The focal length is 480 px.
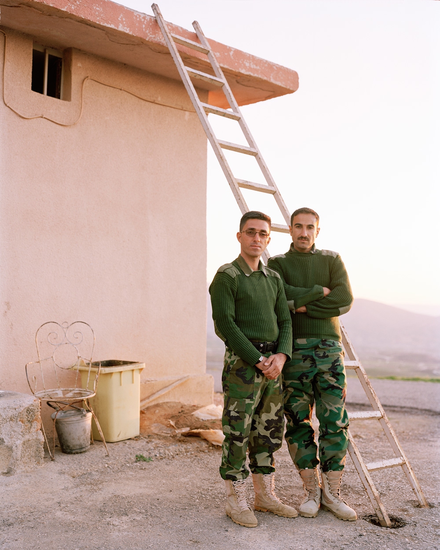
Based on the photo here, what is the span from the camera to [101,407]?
4.85 meters

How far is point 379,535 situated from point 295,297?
1553 millimetres

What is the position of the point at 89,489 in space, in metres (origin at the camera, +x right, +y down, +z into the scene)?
(-1.00, 1.64, 3.67)

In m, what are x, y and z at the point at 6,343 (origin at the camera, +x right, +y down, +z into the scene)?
(-2.07, 0.66, 4.65)

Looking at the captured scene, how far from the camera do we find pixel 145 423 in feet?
17.4

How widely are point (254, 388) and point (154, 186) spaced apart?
3475 mm

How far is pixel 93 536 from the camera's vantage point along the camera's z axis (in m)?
2.87

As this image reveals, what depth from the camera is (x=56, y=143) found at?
16.7 feet

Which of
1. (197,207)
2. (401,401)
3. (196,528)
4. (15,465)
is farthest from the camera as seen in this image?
(401,401)

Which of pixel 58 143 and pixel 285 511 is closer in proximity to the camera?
pixel 285 511

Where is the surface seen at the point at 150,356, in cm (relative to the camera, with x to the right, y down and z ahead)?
(-83, 97, 574)

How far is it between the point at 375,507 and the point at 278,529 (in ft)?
2.24

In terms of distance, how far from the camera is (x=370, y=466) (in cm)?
336

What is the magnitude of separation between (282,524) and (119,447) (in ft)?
7.00

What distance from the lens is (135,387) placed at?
503cm

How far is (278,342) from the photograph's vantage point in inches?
123

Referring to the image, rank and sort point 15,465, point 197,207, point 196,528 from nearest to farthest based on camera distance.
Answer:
point 196,528
point 15,465
point 197,207

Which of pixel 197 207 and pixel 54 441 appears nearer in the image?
pixel 54 441

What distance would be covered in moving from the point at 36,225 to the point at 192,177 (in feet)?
6.96

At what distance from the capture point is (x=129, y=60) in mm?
5551

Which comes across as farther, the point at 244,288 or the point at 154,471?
the point at 154,471

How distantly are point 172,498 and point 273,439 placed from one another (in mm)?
995

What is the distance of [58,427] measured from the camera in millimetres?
4457
